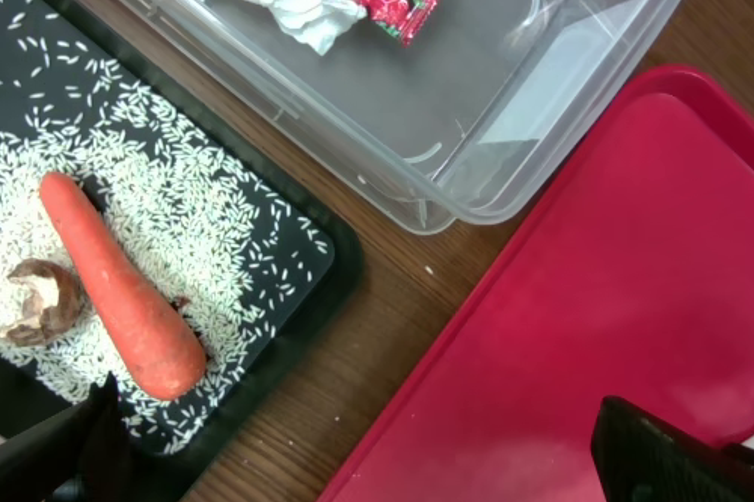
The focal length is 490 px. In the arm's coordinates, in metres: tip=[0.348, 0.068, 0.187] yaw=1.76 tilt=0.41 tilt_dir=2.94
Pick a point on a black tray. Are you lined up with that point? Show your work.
Black tray: at (315, 270)
Spot straight below the gripper: (303, 281)
Offset right in the image ≈ 0.007 m
Offset up in the image ≈ 0.006 m
Image right, in the arm's axes = (cos(yaw), sin(yaw)) = (cos(1.76), sin(1.76)) = (-0.188, 0.982)
Image up, in the arm's axes = (-sin(yaw), cos(yaw)) = (-0.982, -0.188)
Move = offset right × image right + offset up × image up = 0.007 × (-0.188, 0.982) + 0.006 × (-0.982, -0.188) = (-0.007, 0.006) m
Goal = tip + move = (0.348, 0.068) + (-0.007, 0.006) = (0.341, 0.074) m
Length of the move = √((-0.007)² + 0.006²) = 0.009 m
Lined up (within 0.02 m)? 0.009 < 0.02, so yes
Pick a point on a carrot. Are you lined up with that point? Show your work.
Carrot: at (119, 299)
Spot straight below the gripper: (303, 281)
Offset right in the image ≈ -0.093 m
Offset up in the image ≈ -0.004 m
Image right, in the arm's axes = (cos(yaw), sin(yaw)) = (cos(1.76), sin(1.76)) = (-0.188, 0.982)
Image up, in the arm's axes = (-sin(yaw), cos(yaw)) = (-0.982, -0.188)
Move = offset right × image right + offset up × image up = -0.093 × (-0.188, 0.982) + (-0.004) × (-0.982, -0.188) = (0.021, -0.091) m
Goal = tip + move = (0.348, 0.068) + (0.021, -0.091) = (0.369, -0.023) m
Length of the move = √(0.021² + (-0.091)²) = 0.093 m
Lined up (within 0.02 m)? 0.093 ≥ 0.02, so no
